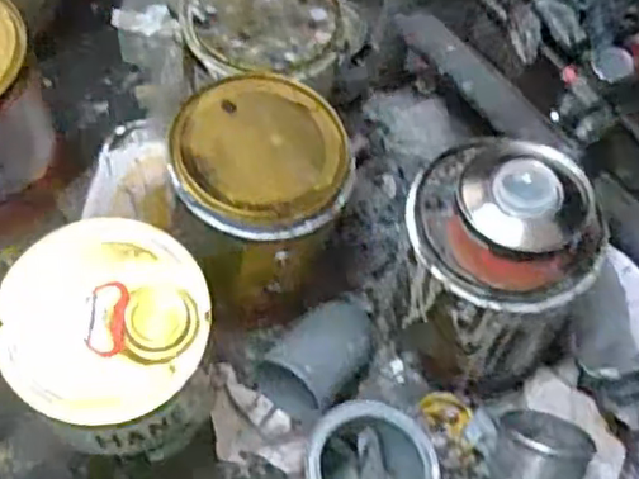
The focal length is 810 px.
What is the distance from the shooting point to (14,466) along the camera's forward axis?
2.469 feet

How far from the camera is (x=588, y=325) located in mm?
844

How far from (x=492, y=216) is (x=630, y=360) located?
28.3cm

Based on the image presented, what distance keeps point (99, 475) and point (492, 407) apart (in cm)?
38.4

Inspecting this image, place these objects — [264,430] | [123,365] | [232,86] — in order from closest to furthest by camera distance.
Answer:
[123,365] < [232,86] < [264,430]

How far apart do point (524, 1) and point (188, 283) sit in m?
0.42

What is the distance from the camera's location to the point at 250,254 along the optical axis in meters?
0.81

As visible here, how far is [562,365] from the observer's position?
85.5cm

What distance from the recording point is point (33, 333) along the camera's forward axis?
1.981 ft

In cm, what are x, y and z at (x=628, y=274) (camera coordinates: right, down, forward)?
(30.0, 3.3, 82.3)

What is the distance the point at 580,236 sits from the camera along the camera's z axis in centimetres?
64.2

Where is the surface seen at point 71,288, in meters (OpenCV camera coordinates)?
(-0.194, 0.038, 0.629)

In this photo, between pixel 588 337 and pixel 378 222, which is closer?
pixel 588 337

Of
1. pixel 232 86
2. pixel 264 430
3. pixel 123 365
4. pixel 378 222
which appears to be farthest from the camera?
pixel 378 222

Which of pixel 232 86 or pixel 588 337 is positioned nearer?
pixel 232 86

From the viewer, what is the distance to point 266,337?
0.82m

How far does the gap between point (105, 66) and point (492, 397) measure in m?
0.58

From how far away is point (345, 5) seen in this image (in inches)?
41.00

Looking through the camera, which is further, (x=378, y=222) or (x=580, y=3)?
(x=378, y=222)

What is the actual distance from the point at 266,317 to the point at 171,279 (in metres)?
0.19

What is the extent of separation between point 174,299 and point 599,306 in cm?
44.3

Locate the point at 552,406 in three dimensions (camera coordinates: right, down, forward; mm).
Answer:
(226, 162, 826)

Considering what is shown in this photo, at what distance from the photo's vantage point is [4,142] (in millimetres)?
807
